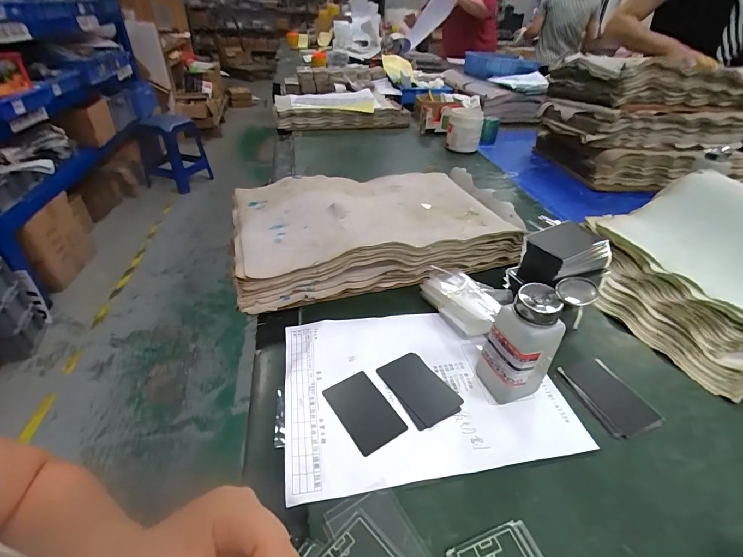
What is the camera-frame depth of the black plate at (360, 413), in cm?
37.5
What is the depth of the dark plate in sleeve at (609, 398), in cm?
40.8
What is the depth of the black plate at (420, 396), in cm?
40.4
